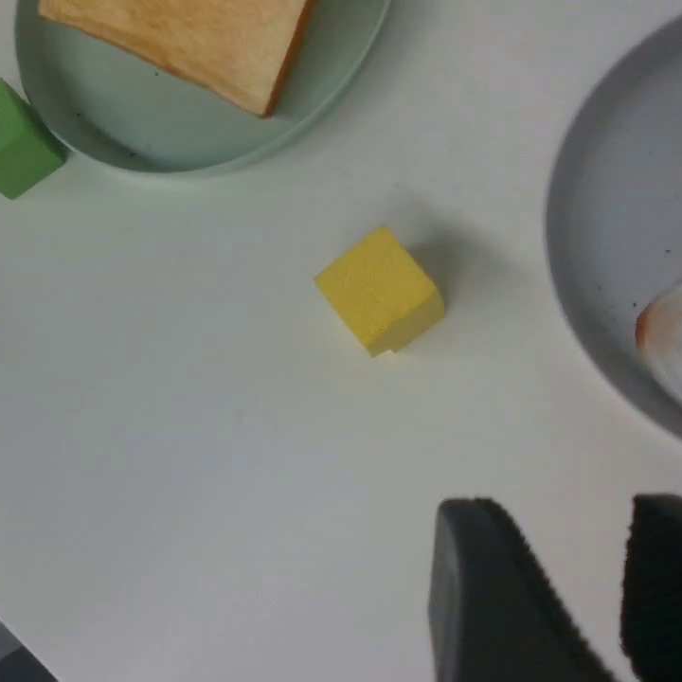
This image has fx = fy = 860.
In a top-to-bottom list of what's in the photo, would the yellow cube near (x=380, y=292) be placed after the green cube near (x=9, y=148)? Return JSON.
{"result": "yes"}
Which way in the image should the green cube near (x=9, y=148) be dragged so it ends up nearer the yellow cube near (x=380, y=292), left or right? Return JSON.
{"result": "right"}
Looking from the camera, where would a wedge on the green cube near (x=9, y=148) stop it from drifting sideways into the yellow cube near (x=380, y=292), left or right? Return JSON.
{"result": "right"}
